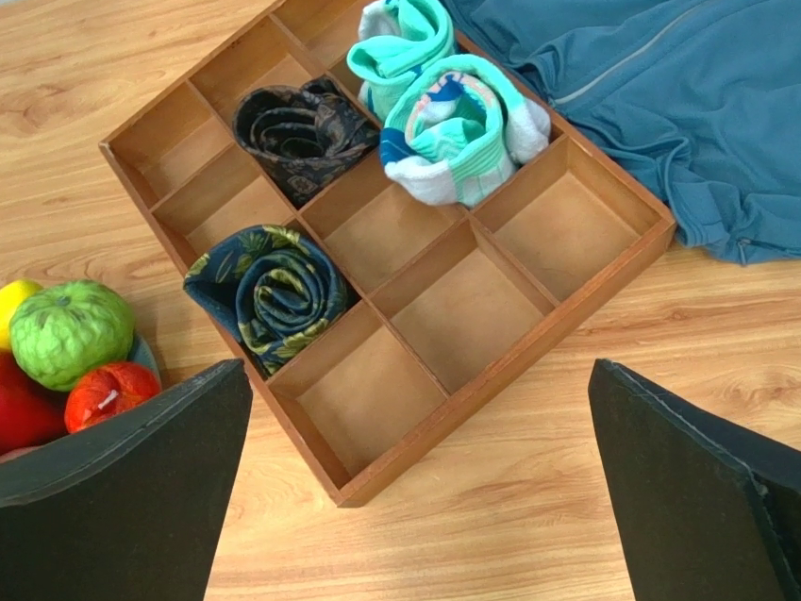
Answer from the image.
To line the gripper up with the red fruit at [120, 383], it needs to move 19.0 centimeters left.
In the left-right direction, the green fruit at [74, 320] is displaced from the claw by 22.0 centimeters left.
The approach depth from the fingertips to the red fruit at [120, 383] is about 12.2 centimeters.
